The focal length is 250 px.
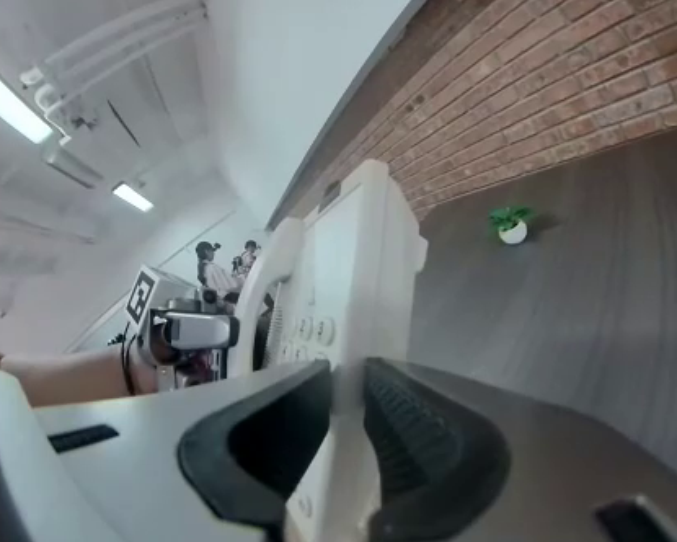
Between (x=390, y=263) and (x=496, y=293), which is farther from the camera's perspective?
(x=496, y=293)

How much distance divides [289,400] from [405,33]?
3.523 feet

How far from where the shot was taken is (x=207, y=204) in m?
4.473

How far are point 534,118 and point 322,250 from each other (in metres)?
0.860

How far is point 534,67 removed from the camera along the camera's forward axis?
0.436 m

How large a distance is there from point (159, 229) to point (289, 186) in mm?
3615

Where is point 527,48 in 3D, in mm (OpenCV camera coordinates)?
(530, -606, 408)

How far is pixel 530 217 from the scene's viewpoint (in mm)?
509

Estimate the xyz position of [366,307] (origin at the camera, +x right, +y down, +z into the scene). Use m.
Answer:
(0.014, 0.018, 0.121)

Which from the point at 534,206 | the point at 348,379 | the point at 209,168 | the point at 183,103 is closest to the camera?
the point at 348,379

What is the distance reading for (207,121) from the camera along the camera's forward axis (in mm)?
2786

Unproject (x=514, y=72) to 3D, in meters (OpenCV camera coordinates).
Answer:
(0.526, -0.577, 0.489)

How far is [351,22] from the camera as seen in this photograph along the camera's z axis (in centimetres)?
60.8

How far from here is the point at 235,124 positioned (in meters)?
2.096

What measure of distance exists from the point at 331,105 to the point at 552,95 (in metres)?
0.907

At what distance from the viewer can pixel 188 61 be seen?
5.592 ft

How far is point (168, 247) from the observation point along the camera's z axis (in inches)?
168.56

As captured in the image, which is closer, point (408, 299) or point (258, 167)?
point (408, 299)

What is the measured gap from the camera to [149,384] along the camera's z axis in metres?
0.232

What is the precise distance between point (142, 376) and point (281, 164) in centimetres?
199.2

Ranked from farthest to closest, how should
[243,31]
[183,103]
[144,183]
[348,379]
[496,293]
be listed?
[144,183] > [183,103] > [243,31] > [496,293] > [348,379]

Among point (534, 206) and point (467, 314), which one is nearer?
point (467, 314)

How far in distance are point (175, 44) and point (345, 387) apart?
2.831m
